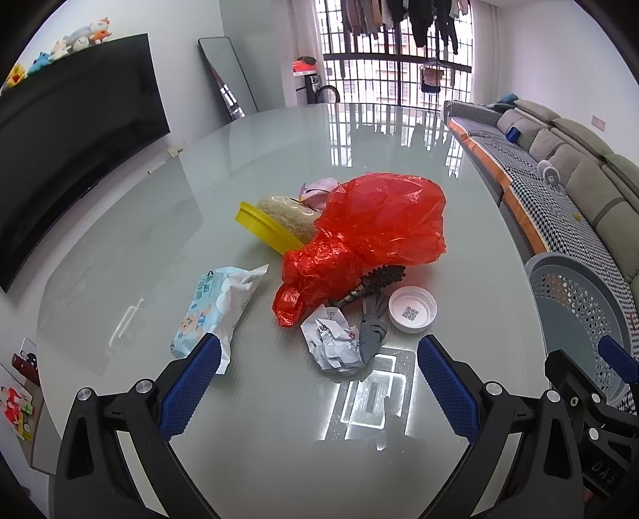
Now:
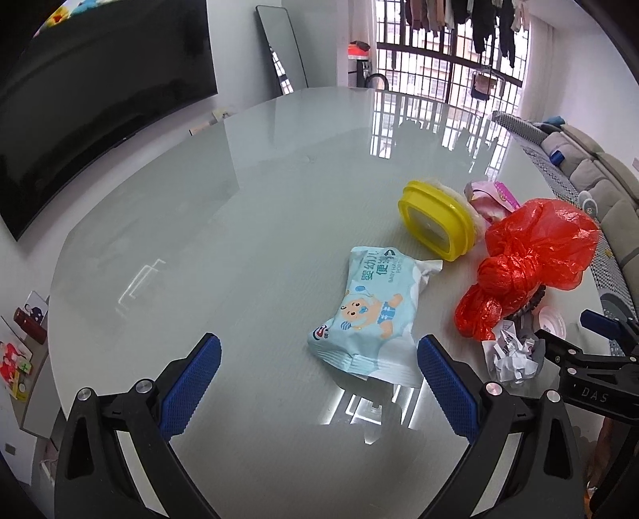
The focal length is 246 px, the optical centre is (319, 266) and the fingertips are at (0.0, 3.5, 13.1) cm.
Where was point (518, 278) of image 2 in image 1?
[305, 265]
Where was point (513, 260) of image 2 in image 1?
[305, 249]
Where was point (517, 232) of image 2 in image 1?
[320, 220]
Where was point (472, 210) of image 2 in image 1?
[300, 211]
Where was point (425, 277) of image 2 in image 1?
[246, 284]
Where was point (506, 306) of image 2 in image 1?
[302, 292]
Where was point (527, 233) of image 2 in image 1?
[332, 218]
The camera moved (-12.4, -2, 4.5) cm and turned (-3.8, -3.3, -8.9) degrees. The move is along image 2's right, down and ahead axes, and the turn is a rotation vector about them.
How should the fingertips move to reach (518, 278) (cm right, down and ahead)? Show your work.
Match in image 1: (305, 265)
Lens distortion: too large to triangulate
Estimated depth: about 11.6 cm
Right of the camera: about 12.4 cm
Down from the camera: about 0.8 cm
Offset = (right, down, depth) - fingertips = (12.4, 0.8, 11.6) - (0.0, 3.5, 13.1) = (12.4, -2.7, -1.5) cm
Between the fingers? no
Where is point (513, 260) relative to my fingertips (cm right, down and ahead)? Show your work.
Match in image 1: (305, 249)
Lens distortion: too large to triangulate
Estimated depth: about 12.2 cm
Right of the camera: about 12.5 cm
Down from the camera: about -0.4 cm
Offset = (right, down, depth) - fingertips = (12.5, -0.4, 12.2) - (0.0, 3.5, 13.1) = (12.5, -3.9, -0.9) cm
Between the fingers? no
